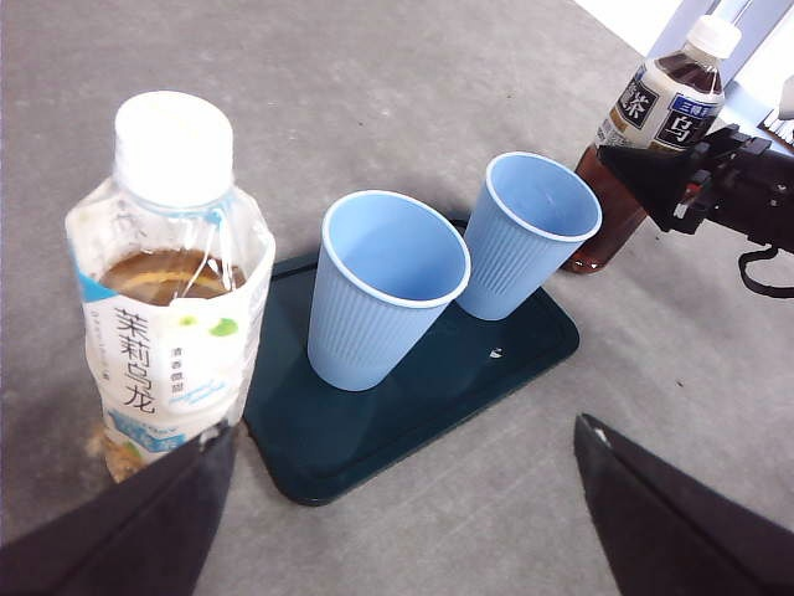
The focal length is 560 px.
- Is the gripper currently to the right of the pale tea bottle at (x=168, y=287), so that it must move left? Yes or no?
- yes
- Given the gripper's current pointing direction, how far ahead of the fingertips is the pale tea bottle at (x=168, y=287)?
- I'd say 5.4 cm.
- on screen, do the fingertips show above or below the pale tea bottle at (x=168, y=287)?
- In the photo, the fingertips are below the pale tea bottle at (x=168, y=287).
